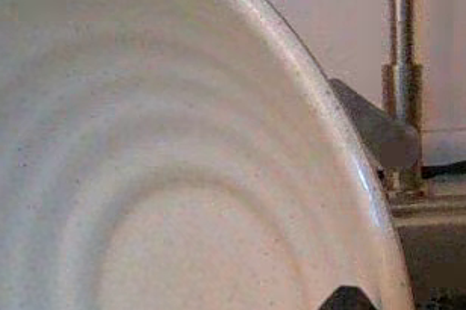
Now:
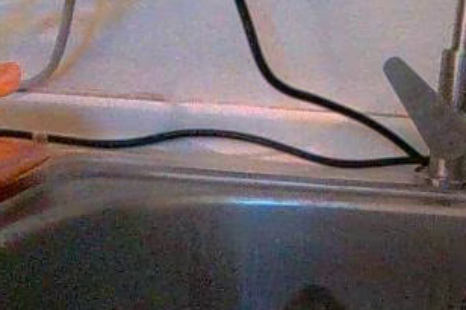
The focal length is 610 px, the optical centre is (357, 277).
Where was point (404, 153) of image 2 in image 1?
hidden
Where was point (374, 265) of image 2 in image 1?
hidden
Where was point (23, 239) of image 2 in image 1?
out of view
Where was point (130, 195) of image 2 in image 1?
hidden
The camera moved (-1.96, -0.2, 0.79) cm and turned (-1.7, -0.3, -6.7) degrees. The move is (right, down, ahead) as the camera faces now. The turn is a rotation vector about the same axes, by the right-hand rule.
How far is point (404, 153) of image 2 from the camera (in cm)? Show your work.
Match in image 1: hidden, so can't triangulate
Depth ≈ 44.9 cm
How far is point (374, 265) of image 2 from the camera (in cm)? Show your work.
Match in image 1: hidden, so can't triangulate
Depth ≈ 39.7 cm
